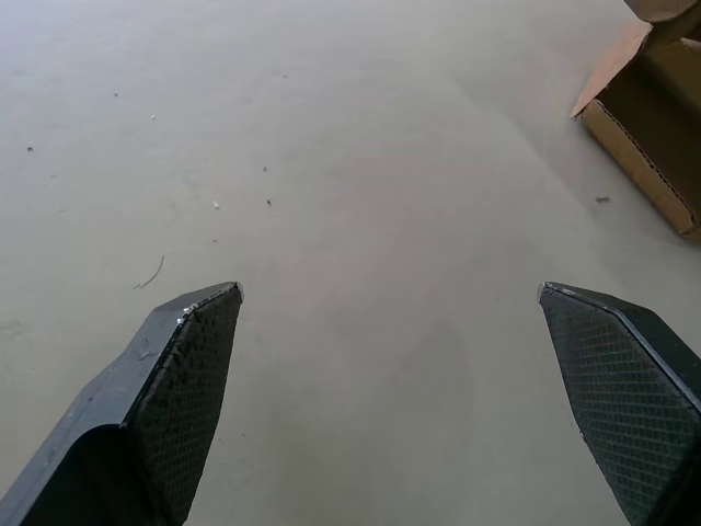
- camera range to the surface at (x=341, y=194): 14.8 cm
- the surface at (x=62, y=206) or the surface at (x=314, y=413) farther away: The surface at (x=62, y=206)
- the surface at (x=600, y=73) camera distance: 18.3 cm
